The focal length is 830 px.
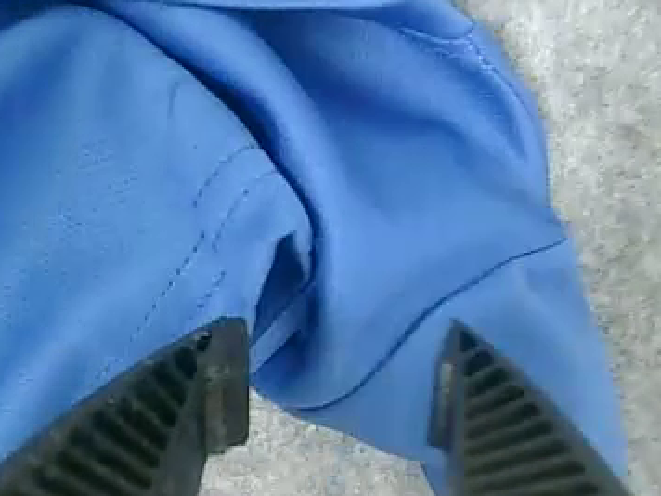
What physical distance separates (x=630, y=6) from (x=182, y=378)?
0.126 meters

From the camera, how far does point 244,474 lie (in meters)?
0.191

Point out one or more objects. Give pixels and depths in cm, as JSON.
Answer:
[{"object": "blue shirt", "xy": [64, 171], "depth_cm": 13.5}]

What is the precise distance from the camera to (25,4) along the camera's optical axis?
132 millimetres

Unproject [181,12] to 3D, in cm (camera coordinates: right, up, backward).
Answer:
(-2.5, 3.9, -13.7)

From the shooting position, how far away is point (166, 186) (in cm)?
13.8

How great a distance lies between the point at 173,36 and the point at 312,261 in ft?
0.148

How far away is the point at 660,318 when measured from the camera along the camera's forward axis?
0.197 meters

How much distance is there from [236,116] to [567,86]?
0.253ft

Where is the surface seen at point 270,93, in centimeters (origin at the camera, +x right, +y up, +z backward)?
(-1.0, 2.6, -14.2)

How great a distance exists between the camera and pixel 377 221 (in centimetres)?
14.8

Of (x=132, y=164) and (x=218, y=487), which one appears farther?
(x=218, y=487)

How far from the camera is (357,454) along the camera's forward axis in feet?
0.636

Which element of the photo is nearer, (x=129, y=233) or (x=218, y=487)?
(x=129, y=233)

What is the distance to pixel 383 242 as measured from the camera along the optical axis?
14.7 cm

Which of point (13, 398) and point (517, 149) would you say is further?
point (517, 149)

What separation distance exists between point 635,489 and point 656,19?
110mm

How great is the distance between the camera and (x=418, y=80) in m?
0.156
